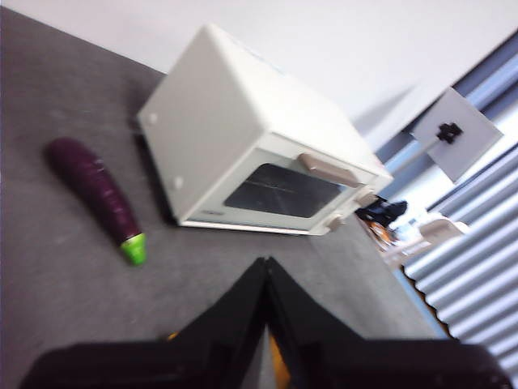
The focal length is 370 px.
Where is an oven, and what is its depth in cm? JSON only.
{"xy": [243, 153], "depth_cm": 40.4}
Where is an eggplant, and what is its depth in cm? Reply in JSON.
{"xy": [97, 198], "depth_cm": 39.9}
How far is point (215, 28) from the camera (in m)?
0.48
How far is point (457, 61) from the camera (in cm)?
130.8
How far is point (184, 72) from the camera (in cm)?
48.7
